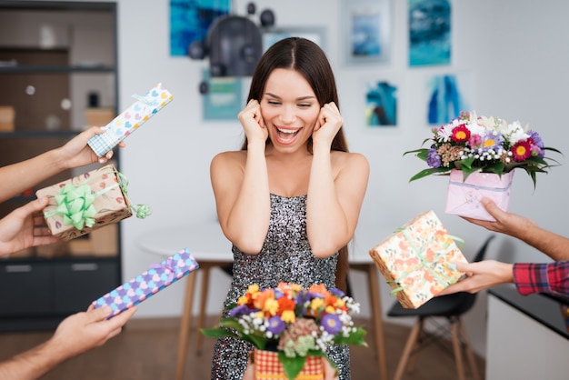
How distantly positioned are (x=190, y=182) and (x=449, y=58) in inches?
85.7

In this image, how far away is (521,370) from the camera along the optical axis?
272 cm

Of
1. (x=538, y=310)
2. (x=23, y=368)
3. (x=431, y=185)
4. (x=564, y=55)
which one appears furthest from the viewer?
(x=431, y=185)

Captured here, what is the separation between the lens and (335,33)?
4.93 m

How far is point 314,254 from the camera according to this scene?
5.78 ft

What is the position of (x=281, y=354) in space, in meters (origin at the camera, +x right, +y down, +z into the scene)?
(-0.01, 0.33, 1.27)

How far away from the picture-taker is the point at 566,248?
1597 millimetres

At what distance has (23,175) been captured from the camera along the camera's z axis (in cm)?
176

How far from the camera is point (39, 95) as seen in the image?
5.16 m

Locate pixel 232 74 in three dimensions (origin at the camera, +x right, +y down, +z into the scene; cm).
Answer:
(-32, -72, 392)

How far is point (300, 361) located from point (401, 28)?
3897mm

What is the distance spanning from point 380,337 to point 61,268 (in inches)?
102

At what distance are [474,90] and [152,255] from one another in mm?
2741

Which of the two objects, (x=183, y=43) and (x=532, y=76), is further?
(x=183, y=43)

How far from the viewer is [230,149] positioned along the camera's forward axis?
4.91m

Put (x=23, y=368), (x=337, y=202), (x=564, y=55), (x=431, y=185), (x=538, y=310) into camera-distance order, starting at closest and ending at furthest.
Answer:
(x=23, y=368) < (x=337, y=202) < (x=538, y=310) < (x=564, y=55) < (x=431, y=185)

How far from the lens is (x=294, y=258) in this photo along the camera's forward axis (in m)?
1.86

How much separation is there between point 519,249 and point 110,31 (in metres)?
3.64

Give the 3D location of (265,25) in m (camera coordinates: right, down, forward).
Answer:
(-0.13, -1.19, 4.56)

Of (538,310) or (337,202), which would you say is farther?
(538,310)

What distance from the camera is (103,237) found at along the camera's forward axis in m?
5.02

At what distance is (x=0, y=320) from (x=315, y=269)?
3.92m
